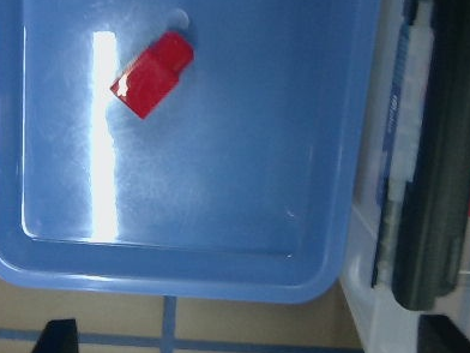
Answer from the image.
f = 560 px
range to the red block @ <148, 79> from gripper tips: 21.4cm
